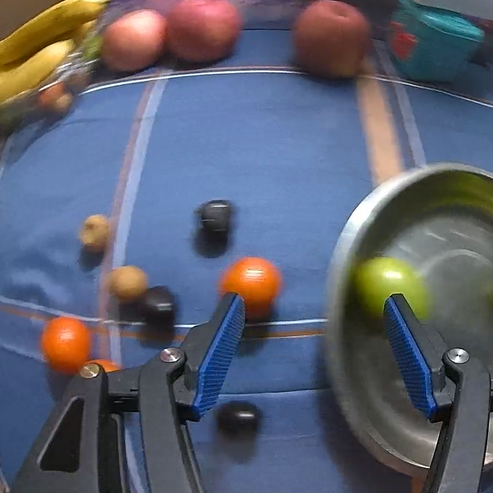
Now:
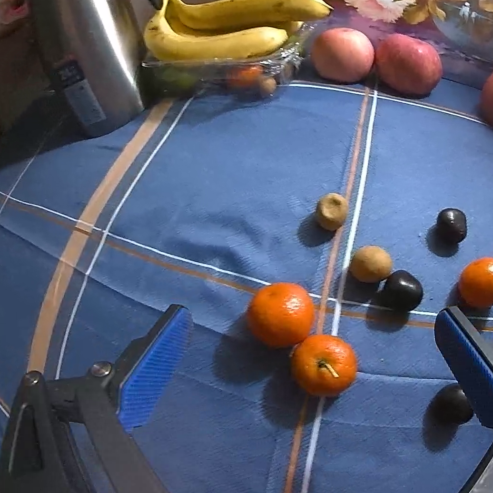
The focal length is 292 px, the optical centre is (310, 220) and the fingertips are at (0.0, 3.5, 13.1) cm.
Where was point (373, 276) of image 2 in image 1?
[126, 298]
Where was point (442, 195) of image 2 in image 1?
[221, 179]
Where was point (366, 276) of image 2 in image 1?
[122, 298]
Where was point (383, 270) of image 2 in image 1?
[130, 291]
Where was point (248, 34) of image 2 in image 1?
[35, 60]
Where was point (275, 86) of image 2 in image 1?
[70, 99]
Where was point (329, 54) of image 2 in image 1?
[113, 48]
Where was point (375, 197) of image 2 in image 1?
[146, 202]
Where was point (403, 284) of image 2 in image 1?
[150, 303]
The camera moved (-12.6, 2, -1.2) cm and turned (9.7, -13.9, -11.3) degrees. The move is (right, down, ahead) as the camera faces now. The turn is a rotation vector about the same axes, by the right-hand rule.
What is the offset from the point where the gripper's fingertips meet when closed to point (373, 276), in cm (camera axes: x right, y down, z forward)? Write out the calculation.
Same point in image 1: (126, 298)
Lens distortion: too large to triangulate
Depth ≈ 18.0 cm
Right of the camera ≈ 4.0 cm
Down from the camera ≈ 3.6 cm
Offset = (right, down, depth) − fingertips = (4.0, 3.6, 18.0) − (0.0, 3.5, 13.1) = (4.0, 0.1, 4.9) cm
Between the fingers? no
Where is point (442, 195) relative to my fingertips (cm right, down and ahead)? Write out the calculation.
Same point in image 1: (221, 179)
Lens distortion: too large to triangulate
Depth ≈ 23.2 cm
Right of the camera ≈ 11.3 cm
Down from the camera ≈ -2.1 cm
Offset = (right, down, depth) − fingertips = (11.3, -2.1, 23.2) − (0.0, 3.5, 13.1) = (11.3, -5.6, 10.1) cm
Between the fingers? no
